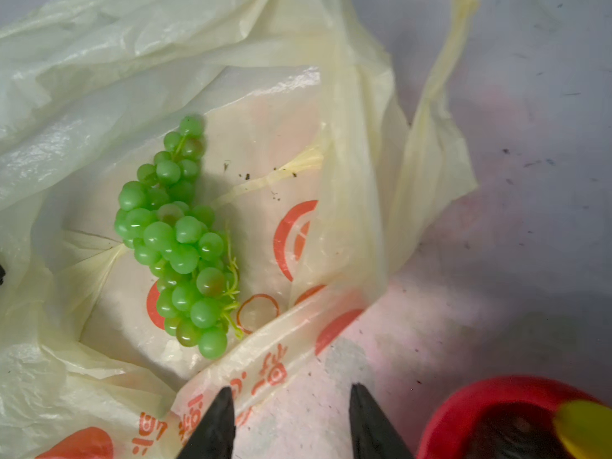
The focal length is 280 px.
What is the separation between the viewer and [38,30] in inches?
4.12

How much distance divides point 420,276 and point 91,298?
11.32 inches

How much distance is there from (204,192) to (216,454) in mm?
205

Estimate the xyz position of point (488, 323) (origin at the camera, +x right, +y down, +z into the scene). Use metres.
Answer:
(0.118, 0.057, 0.191)

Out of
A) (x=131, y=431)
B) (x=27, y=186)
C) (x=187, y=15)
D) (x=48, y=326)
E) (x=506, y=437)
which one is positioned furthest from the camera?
(x=48, y=326)

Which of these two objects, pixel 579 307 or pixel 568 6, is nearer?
pixel 579 307

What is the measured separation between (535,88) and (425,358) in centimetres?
19.0

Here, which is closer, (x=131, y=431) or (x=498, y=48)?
(x=131, y=431)

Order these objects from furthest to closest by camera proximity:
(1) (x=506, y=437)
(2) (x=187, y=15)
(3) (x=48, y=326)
1. (3) (x=48, y=326)
2. (1) (x=506, y=437)
3. (2) (x=187, y=15)

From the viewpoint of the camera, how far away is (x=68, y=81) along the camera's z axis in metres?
0.114

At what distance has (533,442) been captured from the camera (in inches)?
5.35

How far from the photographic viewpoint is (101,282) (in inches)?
9.90

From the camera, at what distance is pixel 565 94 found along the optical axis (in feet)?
0.675

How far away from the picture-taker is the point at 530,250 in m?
0.194

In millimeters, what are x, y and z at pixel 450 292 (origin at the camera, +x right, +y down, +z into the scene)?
(97, 40, 198)

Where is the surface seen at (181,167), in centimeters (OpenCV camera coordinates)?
(-10.5, -4.9, 23.1)

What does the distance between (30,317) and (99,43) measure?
0.206m

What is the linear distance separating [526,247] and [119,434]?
0.991 ft

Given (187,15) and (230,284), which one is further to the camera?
(230,284)

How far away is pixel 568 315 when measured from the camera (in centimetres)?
18.4

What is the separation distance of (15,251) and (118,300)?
8.2 centimetres

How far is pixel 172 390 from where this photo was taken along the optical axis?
22.1 centimetres

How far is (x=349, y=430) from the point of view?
7.65 inches
